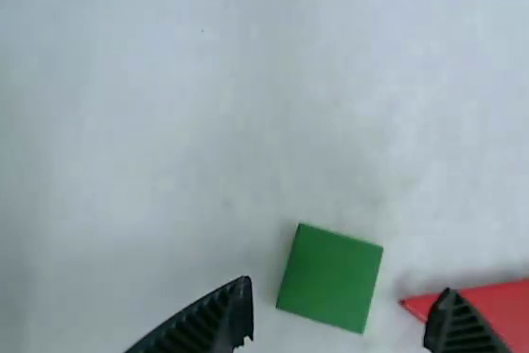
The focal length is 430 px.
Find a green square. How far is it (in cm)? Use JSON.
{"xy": [328, 277], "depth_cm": 17.2}
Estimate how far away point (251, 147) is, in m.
0.185
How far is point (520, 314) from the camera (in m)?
0.170
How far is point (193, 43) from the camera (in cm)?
19.0
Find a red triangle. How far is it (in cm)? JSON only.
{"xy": [520, 326], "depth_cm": 16.9}
